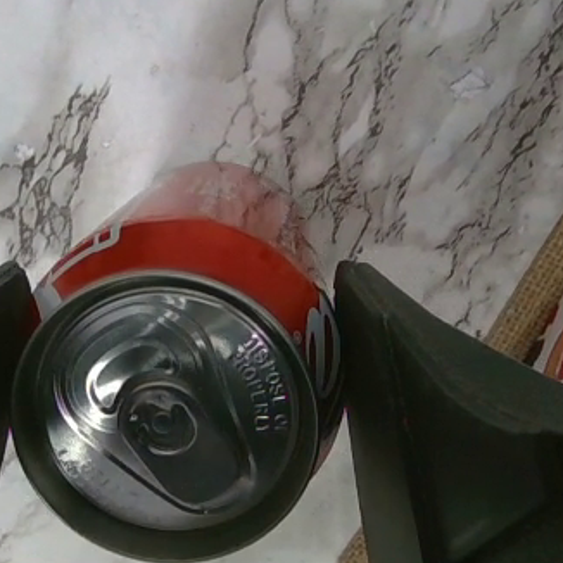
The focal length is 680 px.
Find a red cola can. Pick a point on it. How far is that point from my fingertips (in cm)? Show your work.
Where the fingertips would meet: pixel (182, 278), depth ≈ 14.9 cm
Red cola can: pixel (180, 382), depth ≈ 11.4 cm
Ahead = object depth − fingertip depth = 11.4 − 14.9 = -3.5 cm
Right of the fingertips ≈ 0.1 cm
Down from the fingertips ≈ 1.3 cm
Distance = √(ahead² + right² + down²) = √((-3.5)² + 0.1² + 1.3²) = 3.7 cm
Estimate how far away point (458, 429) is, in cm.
7.2
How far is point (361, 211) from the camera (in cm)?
22.2
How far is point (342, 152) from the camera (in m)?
0.22
